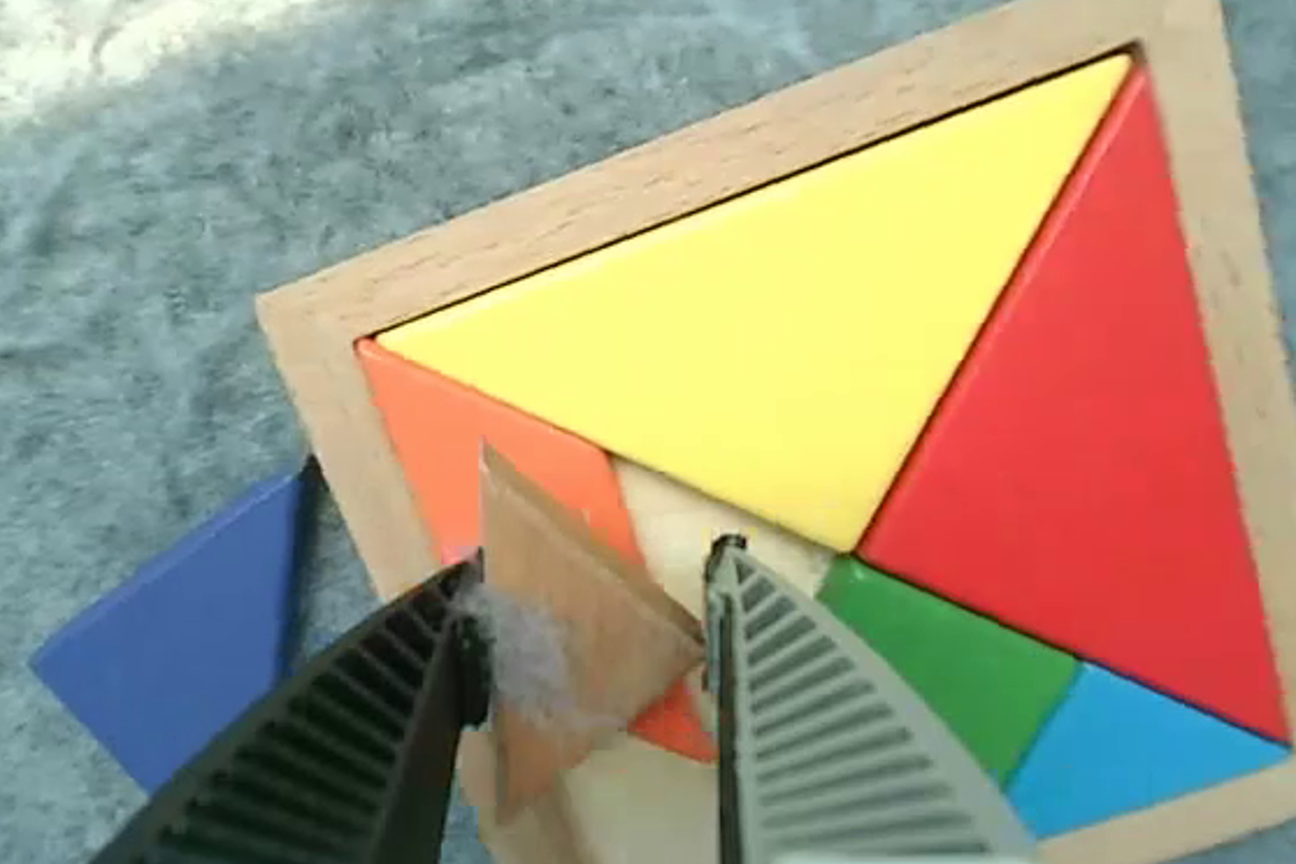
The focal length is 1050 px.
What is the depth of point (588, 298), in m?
0.130
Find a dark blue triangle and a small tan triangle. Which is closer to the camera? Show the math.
Dark blue triangle: at (182, 630), depth ≈ 14.0 cm
Small tan triangle: at (563, 630), depth ≈ 11.8 cm
Compare the depths: 11.8 < 14.0
Answer: small tan triangle
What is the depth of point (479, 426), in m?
0.134
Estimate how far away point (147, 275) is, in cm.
13.8
